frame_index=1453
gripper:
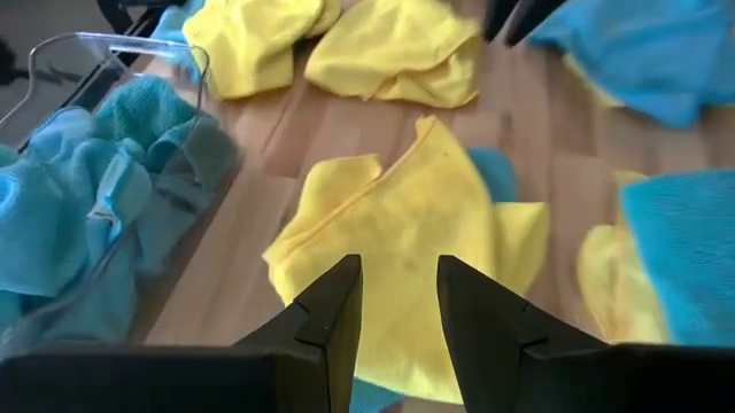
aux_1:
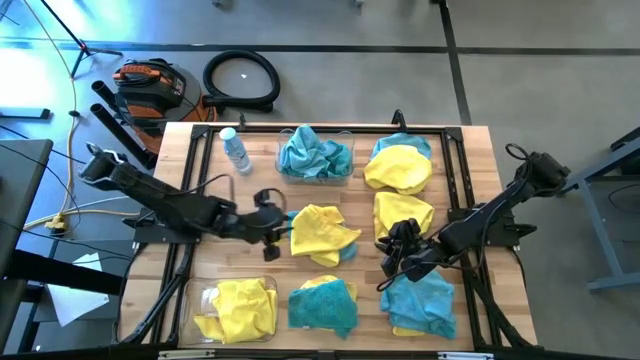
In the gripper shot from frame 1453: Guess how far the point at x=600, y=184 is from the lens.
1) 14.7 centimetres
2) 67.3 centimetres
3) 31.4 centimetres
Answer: 3) 31.4 centimetres
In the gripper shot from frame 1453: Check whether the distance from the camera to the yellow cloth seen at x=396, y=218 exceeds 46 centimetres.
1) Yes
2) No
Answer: 2) No
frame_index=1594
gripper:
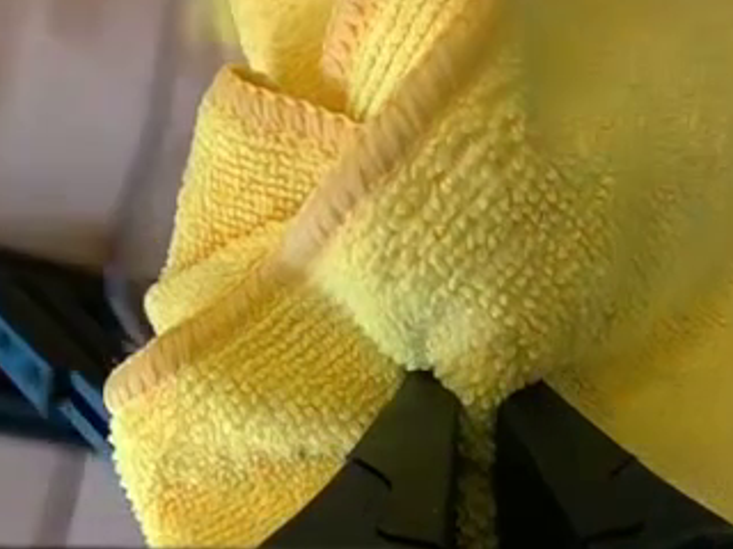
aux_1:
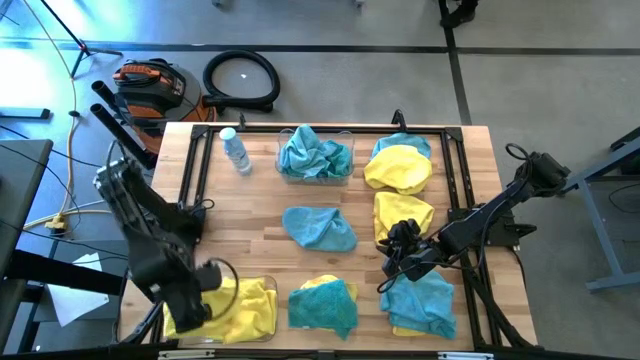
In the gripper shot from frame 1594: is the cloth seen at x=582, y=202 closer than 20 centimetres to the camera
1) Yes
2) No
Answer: 1) Yes
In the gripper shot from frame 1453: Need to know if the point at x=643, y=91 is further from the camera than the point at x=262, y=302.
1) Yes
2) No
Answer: 1) Yes
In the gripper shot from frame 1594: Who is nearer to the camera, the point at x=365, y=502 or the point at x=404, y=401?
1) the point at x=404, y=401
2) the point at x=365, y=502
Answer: 2) the point at x=365, y=502
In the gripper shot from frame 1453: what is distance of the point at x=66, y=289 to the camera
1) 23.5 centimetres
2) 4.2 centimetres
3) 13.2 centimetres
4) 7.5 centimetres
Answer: 1) 23.5 centimetres
